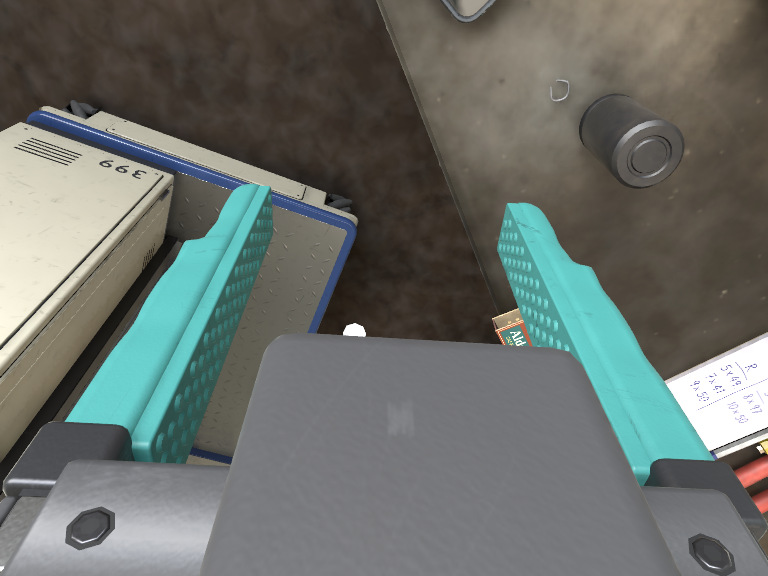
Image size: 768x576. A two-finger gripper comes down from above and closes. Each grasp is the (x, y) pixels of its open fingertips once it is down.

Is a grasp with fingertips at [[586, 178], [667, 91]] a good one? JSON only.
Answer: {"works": true}

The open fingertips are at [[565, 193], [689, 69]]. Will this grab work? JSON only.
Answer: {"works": true}

